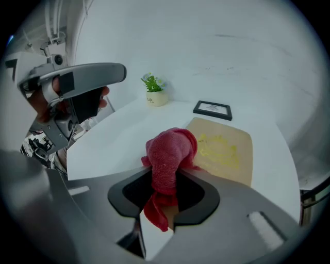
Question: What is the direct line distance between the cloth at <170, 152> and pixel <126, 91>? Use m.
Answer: Around 0.726 m

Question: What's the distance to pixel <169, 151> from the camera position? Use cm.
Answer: Around 9.0 cm

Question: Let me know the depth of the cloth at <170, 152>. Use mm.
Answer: Around 90 mm

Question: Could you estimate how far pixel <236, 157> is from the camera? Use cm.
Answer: Around 10.4 cm

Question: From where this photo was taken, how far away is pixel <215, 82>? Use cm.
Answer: Around 27.0 cm

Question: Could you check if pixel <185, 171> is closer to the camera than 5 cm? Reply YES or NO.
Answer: NO

